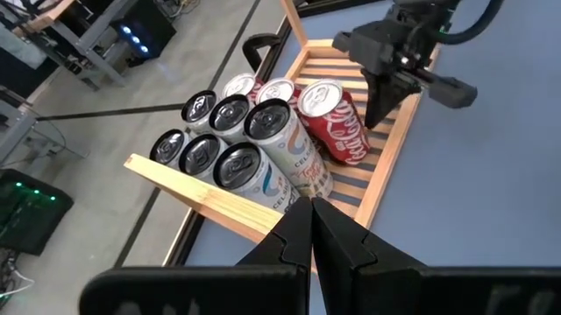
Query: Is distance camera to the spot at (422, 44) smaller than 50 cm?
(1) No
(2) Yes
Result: 2
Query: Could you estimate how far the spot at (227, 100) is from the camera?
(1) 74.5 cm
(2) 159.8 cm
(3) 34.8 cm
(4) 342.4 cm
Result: 3
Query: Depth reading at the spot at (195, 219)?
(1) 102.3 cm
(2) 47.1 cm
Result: 2
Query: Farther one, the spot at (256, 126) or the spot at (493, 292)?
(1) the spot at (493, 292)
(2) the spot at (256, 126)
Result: 2
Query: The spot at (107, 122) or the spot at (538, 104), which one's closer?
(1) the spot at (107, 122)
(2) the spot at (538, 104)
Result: 2
